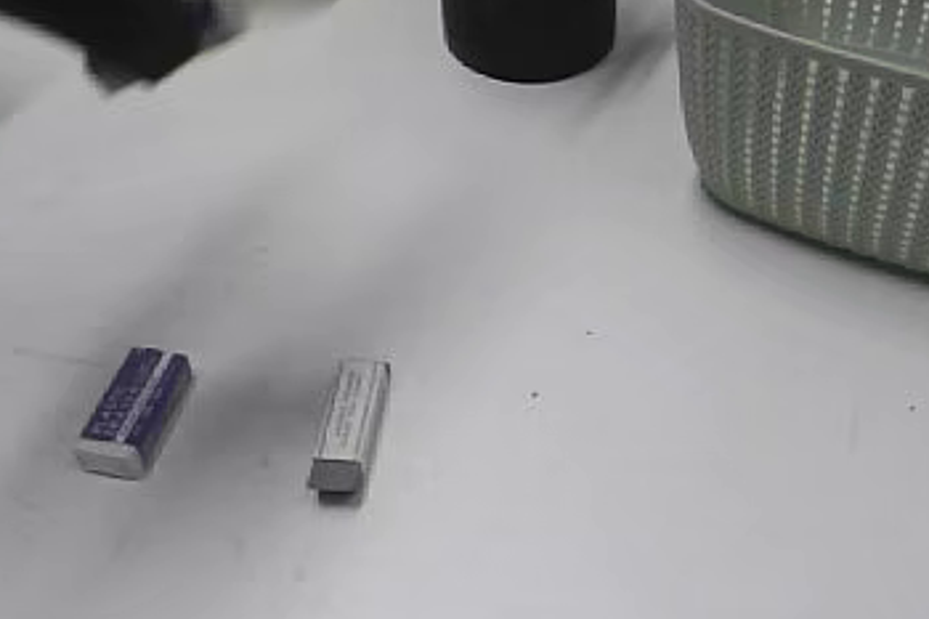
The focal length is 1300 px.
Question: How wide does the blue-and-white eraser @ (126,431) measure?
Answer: Approximately 2.3 centimeters.

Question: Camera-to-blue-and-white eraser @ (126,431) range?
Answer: Approximately 41.5 centimeters.

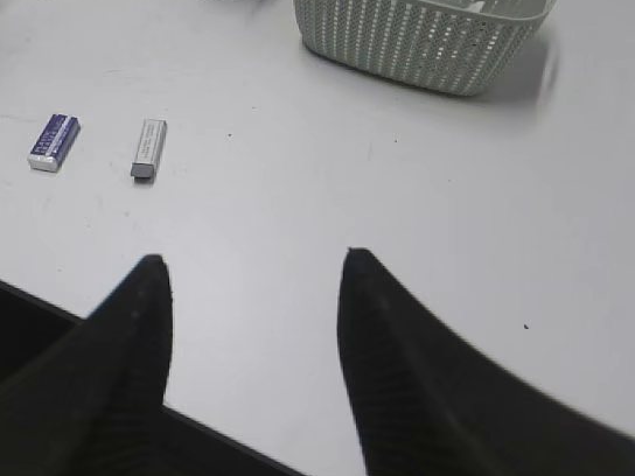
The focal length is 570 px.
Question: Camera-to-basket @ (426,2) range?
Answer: Approximately 40.8 centimeters.

